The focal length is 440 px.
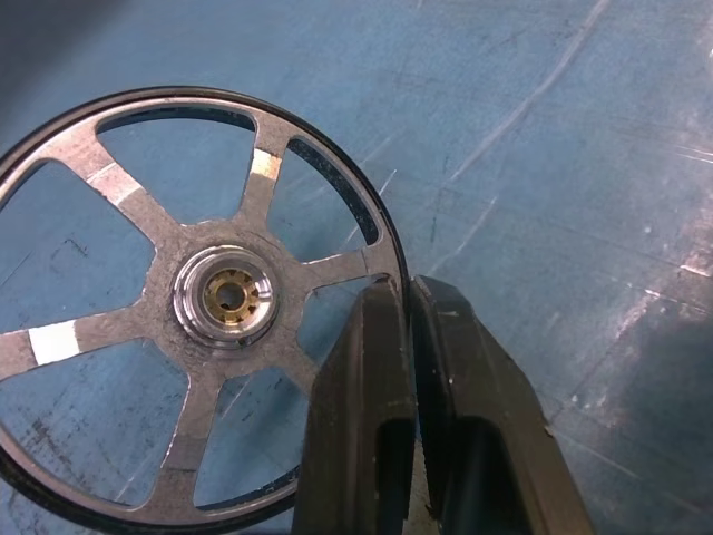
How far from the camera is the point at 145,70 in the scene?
21.6 centimetres

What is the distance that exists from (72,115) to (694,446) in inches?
5.51

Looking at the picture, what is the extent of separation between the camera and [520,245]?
11.3cm

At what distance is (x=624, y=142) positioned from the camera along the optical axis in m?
0.117

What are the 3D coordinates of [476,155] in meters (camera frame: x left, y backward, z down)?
(-0.035, -0.130, -0.034)

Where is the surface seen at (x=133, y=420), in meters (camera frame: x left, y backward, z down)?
(0.066, -0.127, 0.045)

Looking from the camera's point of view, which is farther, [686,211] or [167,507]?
[686,211]

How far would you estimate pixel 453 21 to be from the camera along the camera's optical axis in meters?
0.159

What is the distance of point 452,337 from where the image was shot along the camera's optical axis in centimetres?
7.5

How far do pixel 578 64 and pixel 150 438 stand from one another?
0.554 ft

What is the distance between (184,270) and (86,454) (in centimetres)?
8.0

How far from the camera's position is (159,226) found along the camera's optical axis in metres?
0.091

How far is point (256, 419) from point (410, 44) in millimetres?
139

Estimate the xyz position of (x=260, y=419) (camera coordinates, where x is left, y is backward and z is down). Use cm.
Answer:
(2.5, -11.4, 3.9)

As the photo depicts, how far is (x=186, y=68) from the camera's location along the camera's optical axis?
204mm

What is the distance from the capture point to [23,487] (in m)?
0.080

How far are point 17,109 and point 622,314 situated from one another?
305 mm

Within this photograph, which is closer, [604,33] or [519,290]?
[519,290]

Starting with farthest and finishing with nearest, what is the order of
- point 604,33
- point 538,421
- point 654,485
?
point 604,33 > point 654,485 > point 538,421

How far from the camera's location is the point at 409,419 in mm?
60

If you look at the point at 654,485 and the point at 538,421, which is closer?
the point at 538,421

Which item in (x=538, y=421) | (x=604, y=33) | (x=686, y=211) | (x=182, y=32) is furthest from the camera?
(x=182, y=32)

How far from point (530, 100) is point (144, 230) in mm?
115
